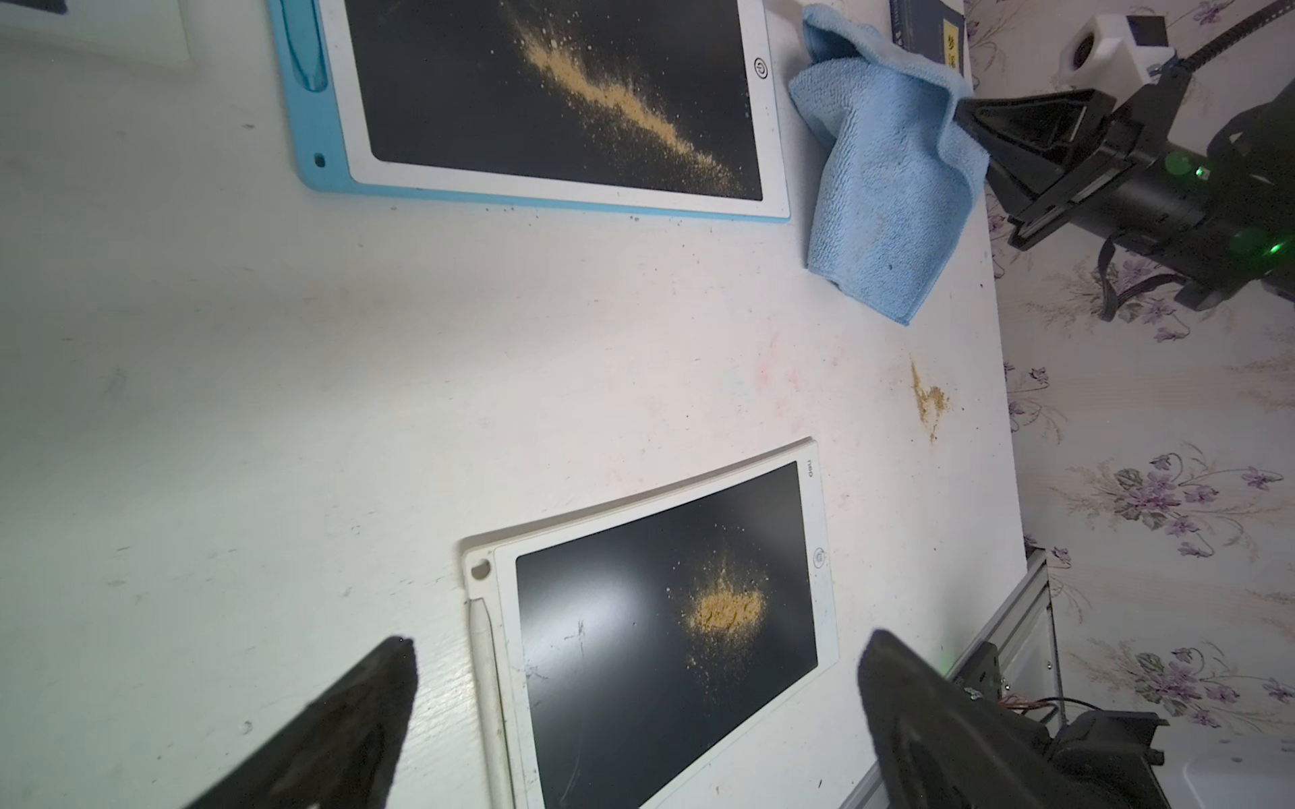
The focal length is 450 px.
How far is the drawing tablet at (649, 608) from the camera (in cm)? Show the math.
Real size: about 15.6 cm
Edge pixels: (617, 507), (700, 768)
Size in the image = sqrt((700 - 617)^2 + (768 - 507)^2) = 274 px
Distance = focal length * real size / size in the image = 450 * 15.6 / 274 = 25.6 cm
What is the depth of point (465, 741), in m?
0.190
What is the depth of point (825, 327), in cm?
34.9
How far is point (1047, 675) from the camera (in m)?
0.608
